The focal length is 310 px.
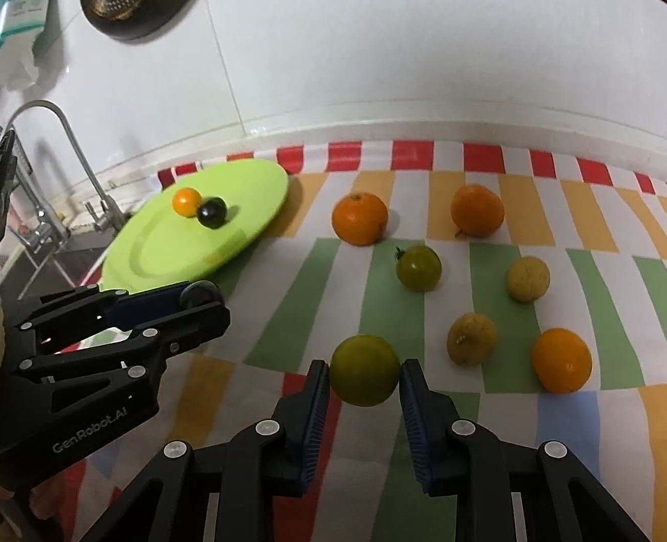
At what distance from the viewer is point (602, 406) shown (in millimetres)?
107

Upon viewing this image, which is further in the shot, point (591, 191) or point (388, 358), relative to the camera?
point (591, 191)

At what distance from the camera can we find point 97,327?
0.13m

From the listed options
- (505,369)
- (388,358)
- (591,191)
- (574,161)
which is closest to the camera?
(388,358)

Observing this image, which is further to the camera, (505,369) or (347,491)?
(505,369)

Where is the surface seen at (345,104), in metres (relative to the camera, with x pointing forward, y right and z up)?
(0.311, 0.009, 0.183)

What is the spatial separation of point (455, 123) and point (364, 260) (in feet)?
0.62

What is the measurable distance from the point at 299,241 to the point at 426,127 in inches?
7.14

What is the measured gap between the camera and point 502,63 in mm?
229

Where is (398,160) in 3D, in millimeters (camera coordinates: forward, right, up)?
(307, 65, 115)

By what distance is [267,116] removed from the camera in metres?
0.34

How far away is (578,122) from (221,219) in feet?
1.28

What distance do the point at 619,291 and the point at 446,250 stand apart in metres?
0.14

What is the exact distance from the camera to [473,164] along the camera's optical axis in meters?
0.28

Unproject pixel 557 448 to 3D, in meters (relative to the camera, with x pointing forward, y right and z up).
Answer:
(0.057, 0.058, -0.047)

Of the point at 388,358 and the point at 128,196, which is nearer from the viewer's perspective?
the point at 388,358

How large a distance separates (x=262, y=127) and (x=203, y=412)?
321 mm

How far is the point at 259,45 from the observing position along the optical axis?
0.27 metres

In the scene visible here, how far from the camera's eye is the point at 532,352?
5.24 inches

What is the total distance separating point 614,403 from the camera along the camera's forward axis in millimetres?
105

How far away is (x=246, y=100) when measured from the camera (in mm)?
327

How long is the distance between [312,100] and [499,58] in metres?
0.21

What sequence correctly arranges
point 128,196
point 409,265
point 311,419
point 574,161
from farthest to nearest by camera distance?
point 128,196 → point 574,161 → point 409,265 → point 311,419
